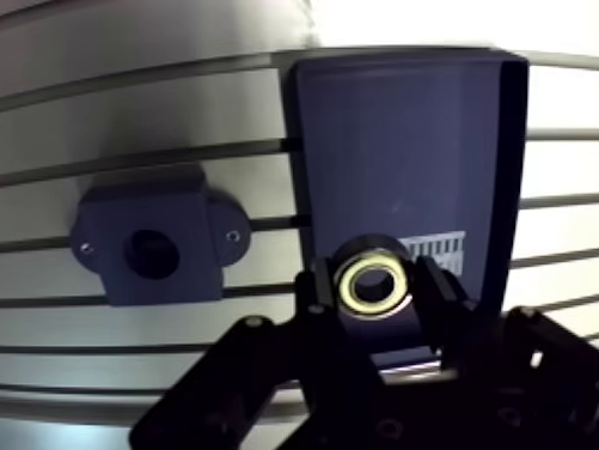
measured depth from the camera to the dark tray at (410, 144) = 257 millimeters
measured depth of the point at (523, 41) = 234 millimeters
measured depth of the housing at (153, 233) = 262 millimeters
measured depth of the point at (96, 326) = 316 millimeters
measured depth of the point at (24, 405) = 358 millimeters
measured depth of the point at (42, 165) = 253 millimeters
